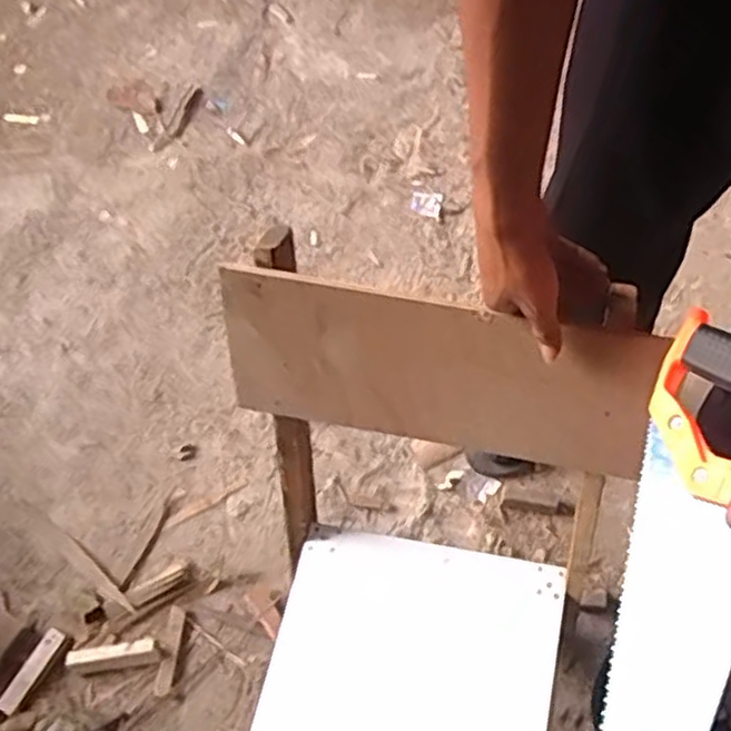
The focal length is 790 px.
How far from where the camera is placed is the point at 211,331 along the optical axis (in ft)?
4.144

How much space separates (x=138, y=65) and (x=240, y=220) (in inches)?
16.76

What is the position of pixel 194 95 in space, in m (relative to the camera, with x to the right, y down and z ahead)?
(-0.280, -0.463, 1.433)

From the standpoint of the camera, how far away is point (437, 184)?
1344mm

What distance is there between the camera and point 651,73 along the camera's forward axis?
539 mm

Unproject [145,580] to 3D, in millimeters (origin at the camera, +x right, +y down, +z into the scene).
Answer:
(-283, 289, 1109)

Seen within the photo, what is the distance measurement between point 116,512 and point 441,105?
84.6 centimetres

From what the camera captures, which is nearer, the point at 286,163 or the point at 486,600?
the point at 486,600

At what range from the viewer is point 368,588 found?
866 mm

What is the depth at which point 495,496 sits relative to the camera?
43.21 inches

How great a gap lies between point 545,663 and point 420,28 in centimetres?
116.2

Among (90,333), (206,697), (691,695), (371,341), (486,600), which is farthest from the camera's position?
(90,333)

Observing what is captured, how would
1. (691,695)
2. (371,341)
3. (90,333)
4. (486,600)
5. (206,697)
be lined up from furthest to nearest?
(90,333) → (206,697) → (486,600) → (371,341) → (691,695)

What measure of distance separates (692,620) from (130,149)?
124.7cm

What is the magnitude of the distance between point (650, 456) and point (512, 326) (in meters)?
0.164

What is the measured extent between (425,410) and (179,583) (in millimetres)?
539

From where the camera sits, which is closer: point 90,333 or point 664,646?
point 664,646

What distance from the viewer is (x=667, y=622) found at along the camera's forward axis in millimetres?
477

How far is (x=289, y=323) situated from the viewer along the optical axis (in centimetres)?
69.7

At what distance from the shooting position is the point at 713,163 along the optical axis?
1.966ft

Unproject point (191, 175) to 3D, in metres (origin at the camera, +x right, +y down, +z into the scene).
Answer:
(-0.273, -0.313, 1.375)

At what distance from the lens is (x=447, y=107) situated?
1.385 m
